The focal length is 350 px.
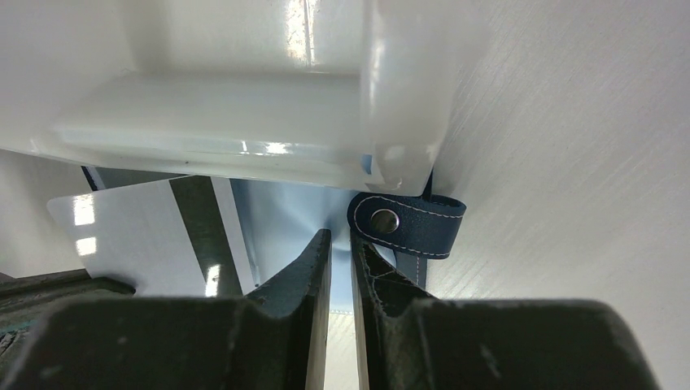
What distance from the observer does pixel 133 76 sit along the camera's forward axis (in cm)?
13.0

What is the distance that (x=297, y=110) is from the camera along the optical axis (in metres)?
0.112

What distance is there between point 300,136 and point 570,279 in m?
0.125

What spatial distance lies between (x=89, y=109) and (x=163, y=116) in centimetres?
2.8

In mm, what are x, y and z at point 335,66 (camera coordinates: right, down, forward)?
(-2, -43, 116)

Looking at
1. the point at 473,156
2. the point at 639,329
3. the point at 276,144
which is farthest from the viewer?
the point at 639,329

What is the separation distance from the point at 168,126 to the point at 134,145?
0.012m

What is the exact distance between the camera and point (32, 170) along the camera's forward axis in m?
0.178

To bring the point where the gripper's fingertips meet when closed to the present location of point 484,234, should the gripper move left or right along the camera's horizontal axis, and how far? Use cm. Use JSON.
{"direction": "right", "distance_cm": 5.8}

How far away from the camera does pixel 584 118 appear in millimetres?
108

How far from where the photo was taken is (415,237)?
0.124m

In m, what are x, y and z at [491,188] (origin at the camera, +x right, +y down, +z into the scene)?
(0.054, -0.003, 0.129)

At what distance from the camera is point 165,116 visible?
0.111m

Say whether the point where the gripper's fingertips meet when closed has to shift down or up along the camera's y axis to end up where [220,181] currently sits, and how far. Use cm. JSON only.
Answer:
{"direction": "up", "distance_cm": 2.2}

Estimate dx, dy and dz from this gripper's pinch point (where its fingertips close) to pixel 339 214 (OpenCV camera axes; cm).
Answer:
(0.0, -1.0, -0.8)

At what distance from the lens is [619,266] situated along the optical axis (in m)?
0.135

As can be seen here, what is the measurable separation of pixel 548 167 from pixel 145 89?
0.143 meters

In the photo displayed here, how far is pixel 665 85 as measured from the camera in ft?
0.325

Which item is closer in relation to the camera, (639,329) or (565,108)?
(565,108)

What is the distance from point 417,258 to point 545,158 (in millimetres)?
58

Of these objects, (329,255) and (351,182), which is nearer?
(351,182)

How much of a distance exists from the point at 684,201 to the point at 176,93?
175 mm

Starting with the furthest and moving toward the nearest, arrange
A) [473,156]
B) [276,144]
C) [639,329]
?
[639,329]
[473,156]
[276,144]

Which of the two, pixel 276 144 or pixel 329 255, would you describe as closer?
pixel 276 144

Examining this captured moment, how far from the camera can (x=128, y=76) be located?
13.1 centimetres

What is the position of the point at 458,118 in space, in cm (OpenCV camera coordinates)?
(3.8, -2.6, 11.7)

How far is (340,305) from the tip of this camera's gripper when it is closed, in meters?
0.046
